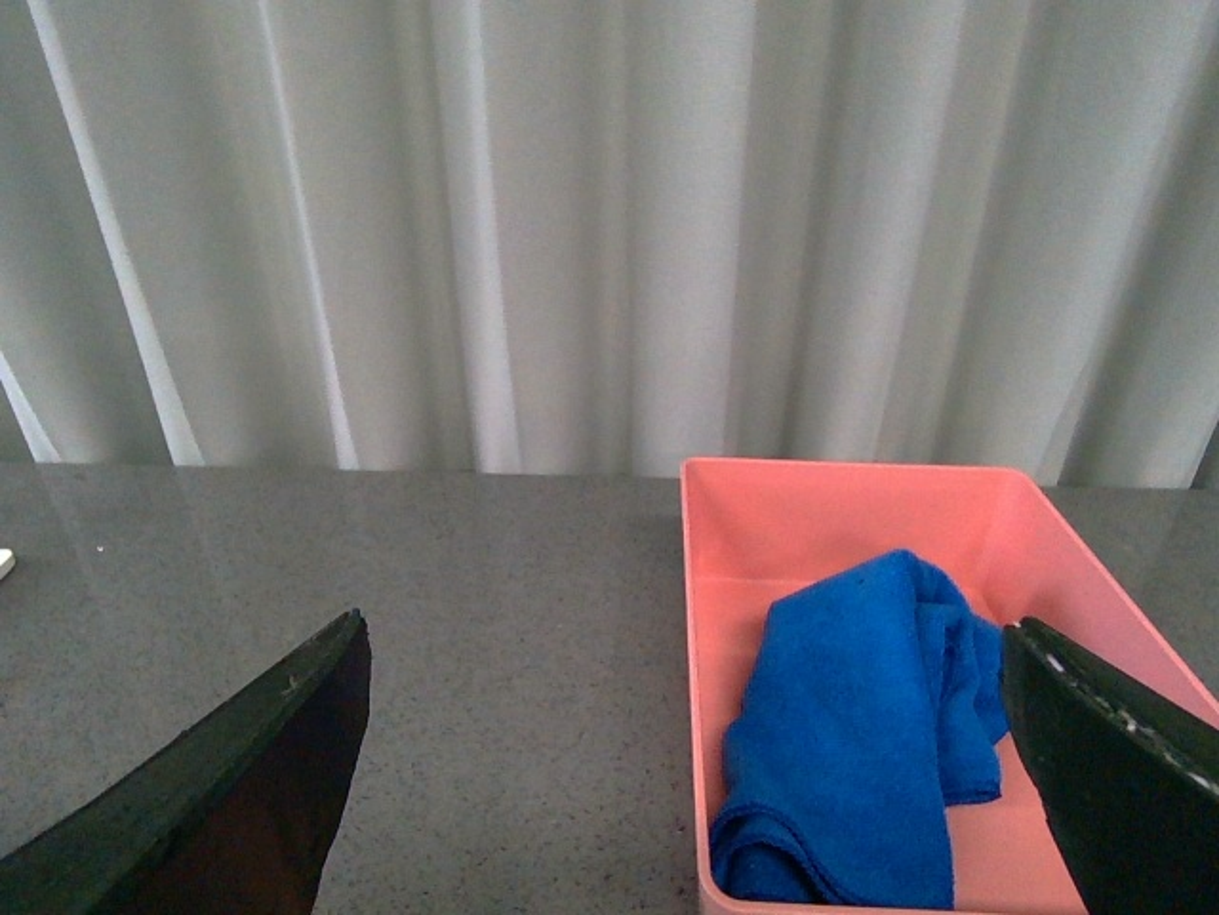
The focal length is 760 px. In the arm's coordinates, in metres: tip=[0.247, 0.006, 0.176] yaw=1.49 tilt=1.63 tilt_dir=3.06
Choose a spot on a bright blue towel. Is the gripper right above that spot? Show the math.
Bright blue towel: at (858, 734)
Going straight down, the gripper lands: below the image
Offset right in the image ≈ 0.116 m
Offset up in the image ≈ 0.207 m
Image right, in the arm's axes = (cos(yaw), sin(yaw)) = (cos(1.49), sin(1.49)) = (0.081, 0.997)
Image up, in the arm's axes = (-sin(yaw), cos(yaw)) = (-0.997, 0.081)
Move = offset right × image right + offset up × image up = 0.116 × (0.081, 0.997) + 0.207 × (-0.997, 0.081) = (-0.197, 0.132) m
Target = tip + move = (0.247, 0.006) + (-0.197, 0.132) = (0.050, 0.138) m
Distance to move = √((-0.197)² + 0.132²) = 0.237 m
Lined up (within 0.02 m)? 0.237 ≥ 0.02, so no
